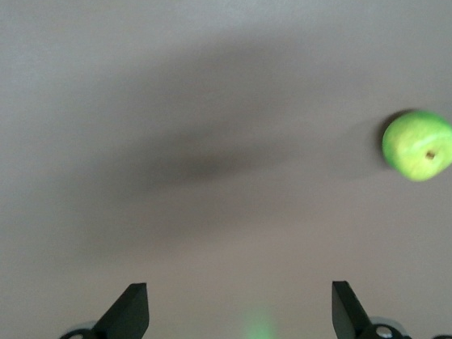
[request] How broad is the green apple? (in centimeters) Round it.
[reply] 8 cm
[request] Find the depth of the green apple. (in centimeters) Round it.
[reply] 35 cm
